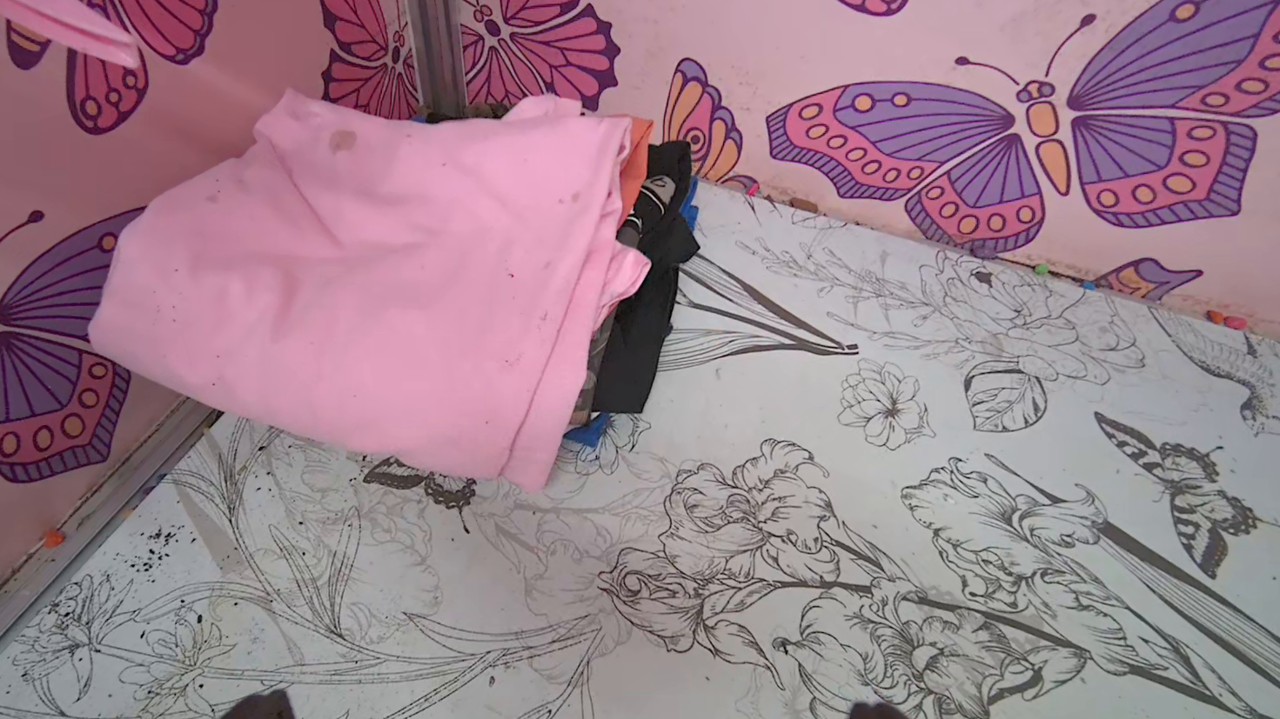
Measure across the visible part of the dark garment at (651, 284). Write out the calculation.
True size ≈ 17.7 cm
Edge pixels: (628, 412), (679, 141)
Apparent size = sqrt((679 - 628)^2 + (412 - 141)^2) = 276 px
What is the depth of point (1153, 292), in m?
0.431
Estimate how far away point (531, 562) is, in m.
0.291
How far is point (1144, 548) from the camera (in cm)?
30.3
